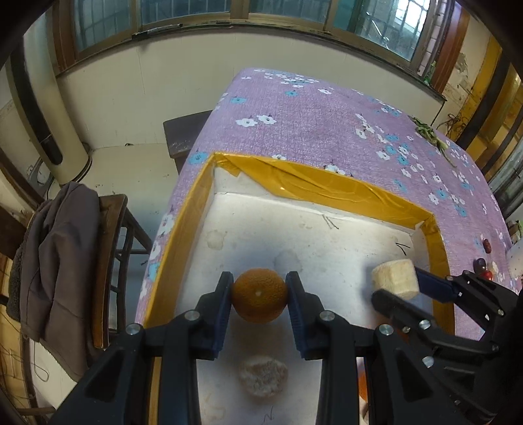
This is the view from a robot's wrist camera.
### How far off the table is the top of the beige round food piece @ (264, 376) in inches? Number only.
0.6

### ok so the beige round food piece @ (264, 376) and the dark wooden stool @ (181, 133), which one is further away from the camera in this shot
dark wooden stool

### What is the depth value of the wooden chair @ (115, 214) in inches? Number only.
17.8

